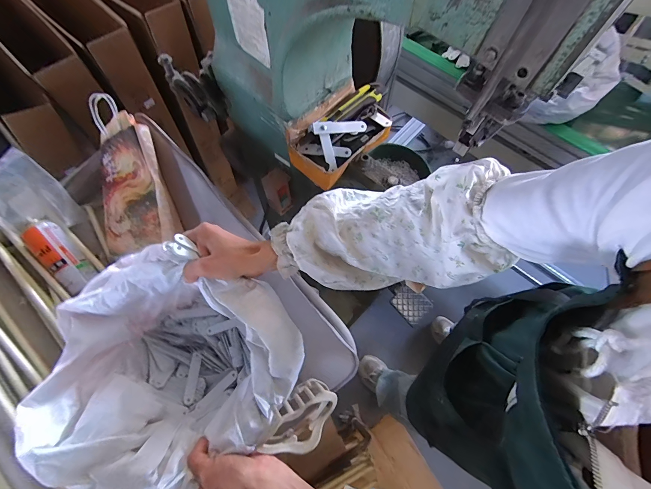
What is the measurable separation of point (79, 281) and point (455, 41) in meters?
0.765

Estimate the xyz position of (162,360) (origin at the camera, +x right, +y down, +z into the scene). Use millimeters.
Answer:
(-312, 221, 592)

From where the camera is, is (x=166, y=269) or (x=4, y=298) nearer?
(x=166, y=269)

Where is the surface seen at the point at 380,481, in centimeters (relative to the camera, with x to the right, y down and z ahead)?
(18.2, 78.2, 102.5)

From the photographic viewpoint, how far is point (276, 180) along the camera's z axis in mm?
677

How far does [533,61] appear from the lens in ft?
0.800

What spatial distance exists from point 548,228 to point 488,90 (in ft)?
0.422

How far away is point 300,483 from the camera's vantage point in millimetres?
356

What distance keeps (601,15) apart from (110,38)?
3.325 ft

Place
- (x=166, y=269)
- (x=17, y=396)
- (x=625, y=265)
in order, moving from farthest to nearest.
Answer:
1. (x=17, y=396)
2. (x=166, y=269)
3. (x=625, y=265)

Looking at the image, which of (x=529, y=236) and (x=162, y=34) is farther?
(x=162, y=34)

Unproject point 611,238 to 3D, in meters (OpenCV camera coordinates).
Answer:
(0.185, -0.004, 0.200)

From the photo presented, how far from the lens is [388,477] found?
1.039 metres

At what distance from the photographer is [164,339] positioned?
23.00 inches

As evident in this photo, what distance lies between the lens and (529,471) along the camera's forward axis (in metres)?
0.226

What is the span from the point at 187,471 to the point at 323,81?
0.575m

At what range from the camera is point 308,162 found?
1.803ft

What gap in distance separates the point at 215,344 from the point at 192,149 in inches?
36.42

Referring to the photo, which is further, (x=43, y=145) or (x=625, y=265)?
(x=43, y=145)

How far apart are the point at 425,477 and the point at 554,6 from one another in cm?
128.0

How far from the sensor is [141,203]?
62.8cm

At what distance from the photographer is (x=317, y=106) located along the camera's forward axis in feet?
1.771

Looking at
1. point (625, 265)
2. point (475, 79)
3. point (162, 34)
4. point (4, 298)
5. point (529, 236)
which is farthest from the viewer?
point (162, 34)
